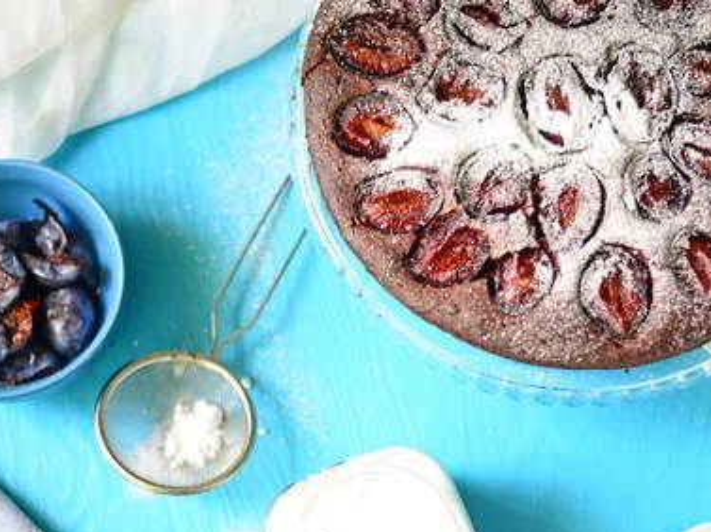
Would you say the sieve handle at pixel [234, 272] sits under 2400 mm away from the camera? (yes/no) yes
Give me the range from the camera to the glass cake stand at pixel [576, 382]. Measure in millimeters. 898
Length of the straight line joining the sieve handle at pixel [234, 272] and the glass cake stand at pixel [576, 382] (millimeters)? 187
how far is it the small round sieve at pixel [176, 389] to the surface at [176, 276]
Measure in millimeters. 57
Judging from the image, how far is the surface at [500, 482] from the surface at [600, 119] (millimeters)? 205
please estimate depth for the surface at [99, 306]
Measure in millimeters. 958
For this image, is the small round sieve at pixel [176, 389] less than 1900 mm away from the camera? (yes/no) yes
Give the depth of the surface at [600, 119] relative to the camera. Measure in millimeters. 854
